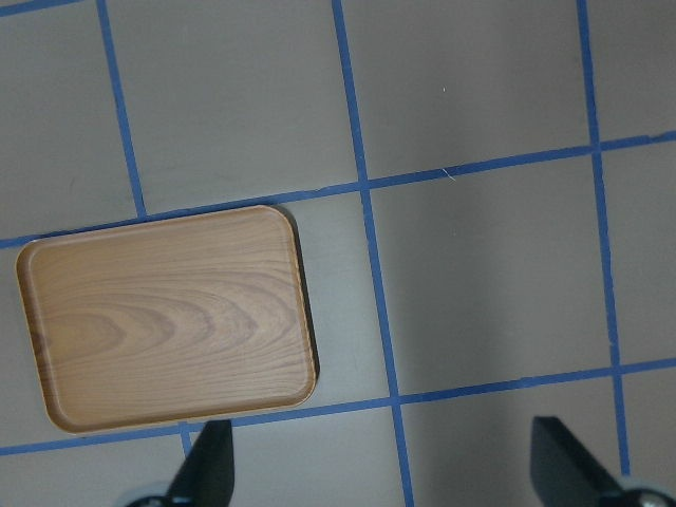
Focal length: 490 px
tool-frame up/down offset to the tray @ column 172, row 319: 6 centimetres down
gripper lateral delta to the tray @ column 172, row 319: 20 centimetres to the left
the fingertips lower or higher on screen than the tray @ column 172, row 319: lower
